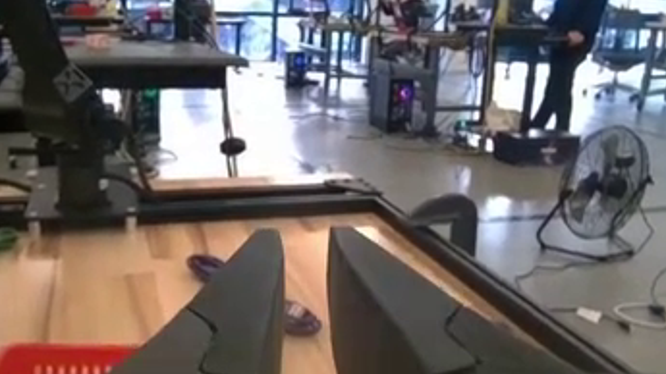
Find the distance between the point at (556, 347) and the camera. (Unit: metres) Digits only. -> 0.53
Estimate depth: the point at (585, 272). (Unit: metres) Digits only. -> 2.87
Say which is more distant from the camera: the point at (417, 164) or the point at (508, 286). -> point at (417, 164)
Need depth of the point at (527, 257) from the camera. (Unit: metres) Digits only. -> 2.99
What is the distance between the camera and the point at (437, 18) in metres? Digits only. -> 5.35
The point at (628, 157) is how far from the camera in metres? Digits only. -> 3.11
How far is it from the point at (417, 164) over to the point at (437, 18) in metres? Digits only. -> 1.62
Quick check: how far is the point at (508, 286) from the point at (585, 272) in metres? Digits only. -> 2.46
